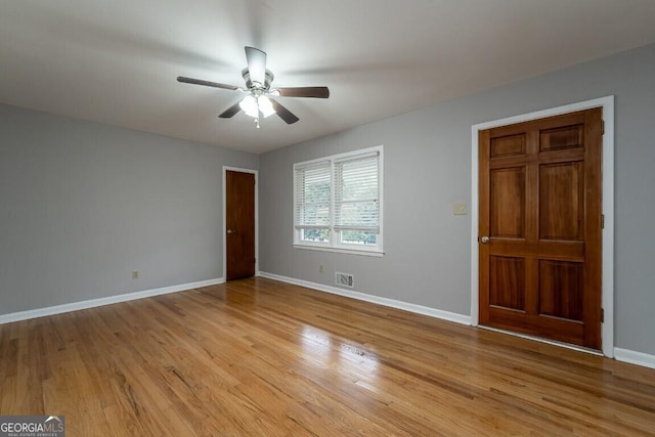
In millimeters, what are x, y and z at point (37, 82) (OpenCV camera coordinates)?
(-2840, -1332, 2689)

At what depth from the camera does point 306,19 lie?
1886mm

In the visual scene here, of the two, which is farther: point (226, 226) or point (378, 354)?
point (226, 226)

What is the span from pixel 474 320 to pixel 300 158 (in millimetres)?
3596

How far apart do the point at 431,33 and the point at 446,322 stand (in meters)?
2.83

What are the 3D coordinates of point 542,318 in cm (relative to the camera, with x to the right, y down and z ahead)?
(207, 96, 264)

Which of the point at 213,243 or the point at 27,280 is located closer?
the point at 27,280

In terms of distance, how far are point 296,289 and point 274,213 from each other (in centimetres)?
159

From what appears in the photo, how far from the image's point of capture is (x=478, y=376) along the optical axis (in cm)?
207

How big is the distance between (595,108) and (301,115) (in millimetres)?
2947

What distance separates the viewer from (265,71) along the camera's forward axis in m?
2.35

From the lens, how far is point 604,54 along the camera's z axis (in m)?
2.30

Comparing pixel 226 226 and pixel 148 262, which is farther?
pixel 226 226

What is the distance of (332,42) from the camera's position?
2.12m

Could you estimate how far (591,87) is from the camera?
2396 mm

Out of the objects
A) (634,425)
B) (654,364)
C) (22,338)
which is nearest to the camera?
(634,425)

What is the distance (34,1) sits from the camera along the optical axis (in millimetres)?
1717

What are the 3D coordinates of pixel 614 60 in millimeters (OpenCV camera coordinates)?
(2400, -1317, 2297)

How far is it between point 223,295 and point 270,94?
3.13 m

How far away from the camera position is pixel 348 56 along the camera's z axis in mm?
2309

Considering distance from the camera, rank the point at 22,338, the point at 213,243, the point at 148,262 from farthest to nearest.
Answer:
the point at 213,243 > the point at 148,262 > the point at 22,338

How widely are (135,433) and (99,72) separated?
2.91 m

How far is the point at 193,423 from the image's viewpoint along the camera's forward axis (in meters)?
1.60
